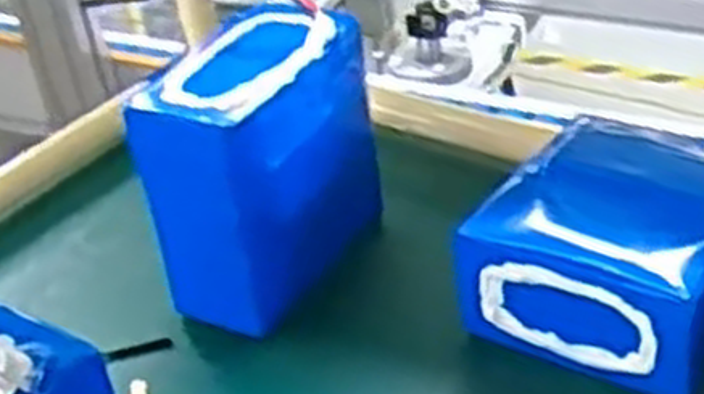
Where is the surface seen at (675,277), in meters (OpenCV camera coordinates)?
(0.166, 0.041, 0.633)

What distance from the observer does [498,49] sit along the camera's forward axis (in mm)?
1583

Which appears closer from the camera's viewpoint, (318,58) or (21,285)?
(318,58)

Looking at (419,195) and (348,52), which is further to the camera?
(419,195)

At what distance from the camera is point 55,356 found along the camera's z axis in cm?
54.8

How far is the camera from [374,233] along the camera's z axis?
0.82 meters

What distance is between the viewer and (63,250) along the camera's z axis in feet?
2.90

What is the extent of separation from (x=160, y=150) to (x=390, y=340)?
0.583 ft

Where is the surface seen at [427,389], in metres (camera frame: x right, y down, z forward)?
(0.043, 0.109, 0.706)

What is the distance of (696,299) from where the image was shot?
2.062ft

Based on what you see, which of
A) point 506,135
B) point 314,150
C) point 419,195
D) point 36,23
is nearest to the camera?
point 314,150

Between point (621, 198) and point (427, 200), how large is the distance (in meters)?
0.17

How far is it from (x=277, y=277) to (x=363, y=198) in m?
0.09

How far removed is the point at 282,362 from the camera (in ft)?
2.44

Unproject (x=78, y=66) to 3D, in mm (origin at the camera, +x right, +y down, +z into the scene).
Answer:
(-293, -140, 1385)

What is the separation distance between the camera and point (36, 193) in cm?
91.5

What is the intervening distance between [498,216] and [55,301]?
327 mm

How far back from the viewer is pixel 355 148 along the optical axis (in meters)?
0.76

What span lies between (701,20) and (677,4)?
0.04m

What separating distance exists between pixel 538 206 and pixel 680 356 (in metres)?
0.12

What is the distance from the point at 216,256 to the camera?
736 mm

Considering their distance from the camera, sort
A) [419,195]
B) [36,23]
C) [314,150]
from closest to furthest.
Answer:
[314,150] → [419,195] → [36,23]
